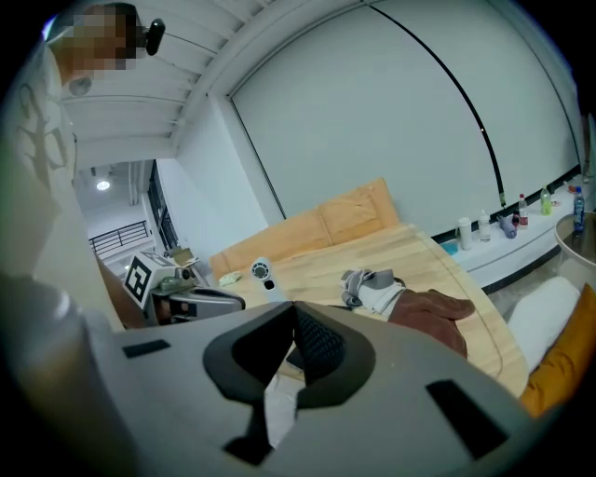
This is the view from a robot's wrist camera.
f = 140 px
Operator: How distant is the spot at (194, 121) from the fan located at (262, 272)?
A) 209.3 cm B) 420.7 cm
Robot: A)
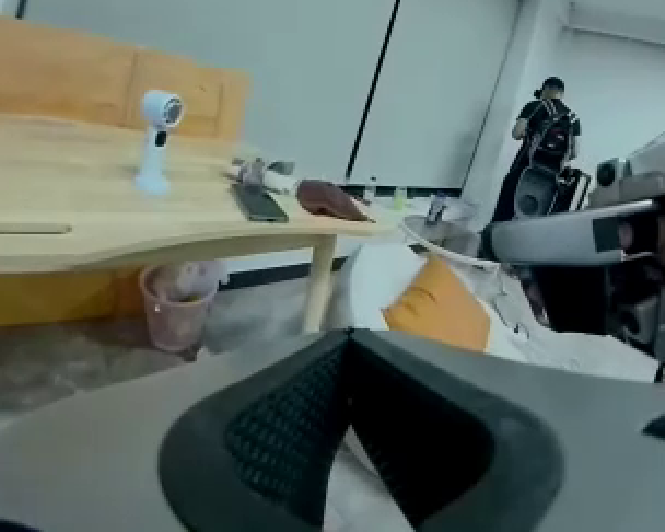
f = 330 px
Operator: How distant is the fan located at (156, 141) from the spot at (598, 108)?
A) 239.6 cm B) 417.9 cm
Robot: B)
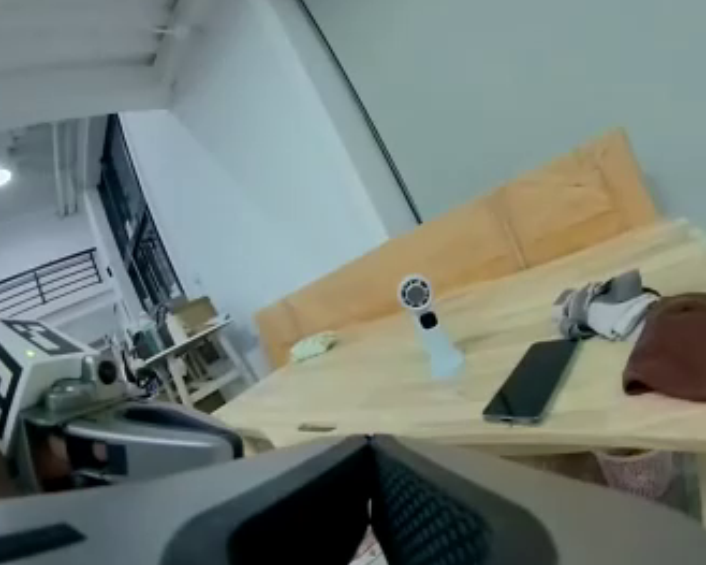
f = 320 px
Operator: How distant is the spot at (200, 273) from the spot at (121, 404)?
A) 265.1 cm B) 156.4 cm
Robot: A)
